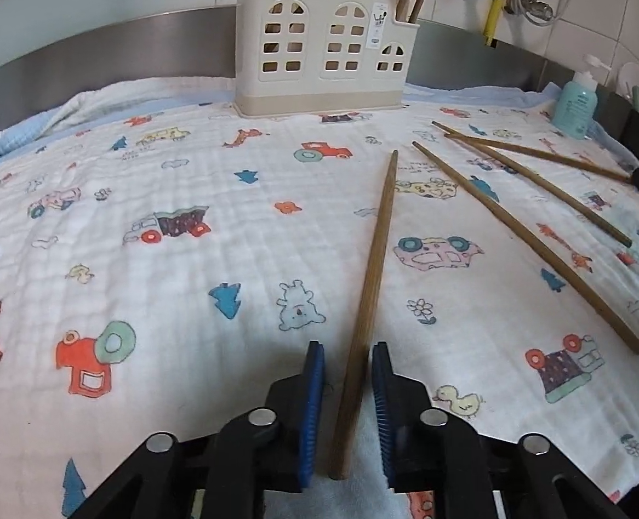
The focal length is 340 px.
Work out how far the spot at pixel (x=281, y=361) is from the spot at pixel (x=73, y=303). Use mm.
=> About 111 mm.
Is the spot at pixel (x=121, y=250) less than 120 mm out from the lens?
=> No
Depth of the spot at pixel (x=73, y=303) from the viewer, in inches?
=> 5.3 in.
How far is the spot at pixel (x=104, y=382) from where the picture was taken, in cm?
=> About 11.0 cm from the camera.
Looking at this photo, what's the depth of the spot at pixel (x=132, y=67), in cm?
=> It's 32.0 cm away.
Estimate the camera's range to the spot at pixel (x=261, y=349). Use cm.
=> About 13.1 cm from the camera.
